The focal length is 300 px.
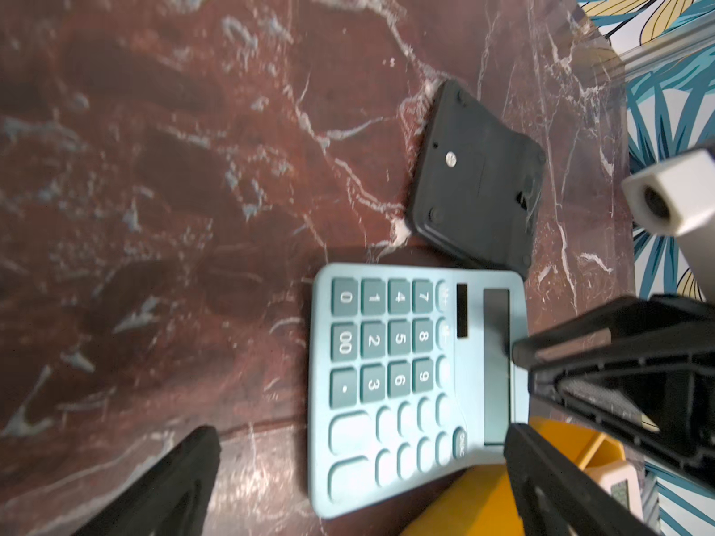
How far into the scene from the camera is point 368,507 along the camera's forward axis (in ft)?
0.584

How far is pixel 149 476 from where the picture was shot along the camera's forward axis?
0.234ft

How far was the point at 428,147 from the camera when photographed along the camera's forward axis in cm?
20.5

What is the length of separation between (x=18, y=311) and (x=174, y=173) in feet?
0.219

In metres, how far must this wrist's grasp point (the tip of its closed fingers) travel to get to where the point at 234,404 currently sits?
0.071

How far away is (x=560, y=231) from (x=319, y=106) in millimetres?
318

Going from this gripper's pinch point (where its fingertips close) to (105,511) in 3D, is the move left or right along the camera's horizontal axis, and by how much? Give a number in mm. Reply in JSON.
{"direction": "left", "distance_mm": 53}

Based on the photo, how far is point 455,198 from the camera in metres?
0.208

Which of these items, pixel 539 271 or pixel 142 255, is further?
pixel 539 271

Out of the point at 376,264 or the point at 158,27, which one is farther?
the point at 376,264

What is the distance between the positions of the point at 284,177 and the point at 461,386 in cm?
16.0

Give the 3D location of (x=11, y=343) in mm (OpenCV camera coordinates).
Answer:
(-112, 23, 99)

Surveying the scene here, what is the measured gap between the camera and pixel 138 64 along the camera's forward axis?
0.120 meters

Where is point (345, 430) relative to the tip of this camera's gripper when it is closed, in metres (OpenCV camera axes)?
(-0.007, 0.028, 0.059)

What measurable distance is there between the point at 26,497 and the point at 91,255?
3.00 inches

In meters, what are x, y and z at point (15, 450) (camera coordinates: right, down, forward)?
(-0.111, 0.055, 0.098)

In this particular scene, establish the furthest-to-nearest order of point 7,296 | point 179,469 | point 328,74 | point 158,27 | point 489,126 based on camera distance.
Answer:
point 489,126 → point 328,74 → point 158,27 → point 7,296 → point 179,469

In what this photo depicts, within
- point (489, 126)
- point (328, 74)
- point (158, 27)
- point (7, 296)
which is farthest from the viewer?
point (489, 126)

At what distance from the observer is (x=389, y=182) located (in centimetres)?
19.6

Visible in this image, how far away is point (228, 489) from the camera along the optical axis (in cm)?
13.5

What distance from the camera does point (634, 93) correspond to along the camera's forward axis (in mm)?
578

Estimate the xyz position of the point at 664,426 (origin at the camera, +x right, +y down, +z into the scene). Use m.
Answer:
(0.148, 0.071, 0.143)

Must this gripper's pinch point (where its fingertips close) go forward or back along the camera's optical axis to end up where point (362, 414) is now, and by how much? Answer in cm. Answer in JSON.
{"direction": "forward", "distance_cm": 6.3}

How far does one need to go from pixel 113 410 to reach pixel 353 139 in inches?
6.51

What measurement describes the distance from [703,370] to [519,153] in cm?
17.1

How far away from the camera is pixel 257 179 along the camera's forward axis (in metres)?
0.146
